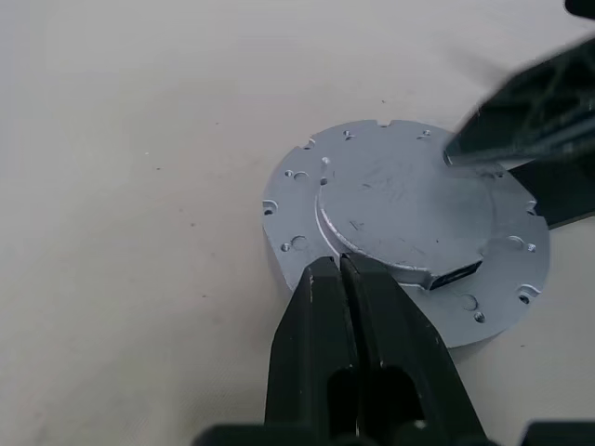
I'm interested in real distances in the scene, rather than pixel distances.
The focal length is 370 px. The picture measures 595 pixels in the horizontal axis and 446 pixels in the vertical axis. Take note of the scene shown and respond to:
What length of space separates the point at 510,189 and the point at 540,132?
0.038m

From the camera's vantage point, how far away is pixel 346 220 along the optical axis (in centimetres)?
11.7

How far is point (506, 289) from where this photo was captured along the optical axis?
110 mm

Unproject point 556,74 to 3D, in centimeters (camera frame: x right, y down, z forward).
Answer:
(6.5, -3.9, 9.2)

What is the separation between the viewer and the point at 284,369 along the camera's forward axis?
6.2 centimetres

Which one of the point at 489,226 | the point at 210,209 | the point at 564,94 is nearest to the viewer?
the point at 564,94

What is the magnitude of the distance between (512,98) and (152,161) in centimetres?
14.2

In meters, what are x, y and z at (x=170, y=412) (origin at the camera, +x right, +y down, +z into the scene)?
(-0.038, 0.055, 0.109)

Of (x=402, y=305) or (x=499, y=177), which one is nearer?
(x=402, y=305)

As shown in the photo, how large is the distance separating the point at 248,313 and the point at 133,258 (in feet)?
0.162

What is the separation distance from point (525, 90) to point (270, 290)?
10.1 cm

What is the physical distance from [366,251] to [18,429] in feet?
0.373

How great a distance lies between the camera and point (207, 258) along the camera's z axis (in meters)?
0.140

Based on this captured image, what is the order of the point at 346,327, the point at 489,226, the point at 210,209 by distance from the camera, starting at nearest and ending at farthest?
the point at 346,327 → the point at 489,226 → the point at 210,209

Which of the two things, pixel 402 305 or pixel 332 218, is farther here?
pixel 332 218

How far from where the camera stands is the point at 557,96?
92 millimetres

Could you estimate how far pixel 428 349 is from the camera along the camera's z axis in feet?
0.210

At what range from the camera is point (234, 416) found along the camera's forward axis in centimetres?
10.8

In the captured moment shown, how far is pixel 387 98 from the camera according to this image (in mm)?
203

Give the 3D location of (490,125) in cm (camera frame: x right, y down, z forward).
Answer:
(5.7, -3.1, 10.8)

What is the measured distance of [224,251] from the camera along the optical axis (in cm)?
14.3

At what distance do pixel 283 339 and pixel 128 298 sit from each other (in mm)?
83

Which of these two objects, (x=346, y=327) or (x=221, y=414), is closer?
(x=346, y=327)
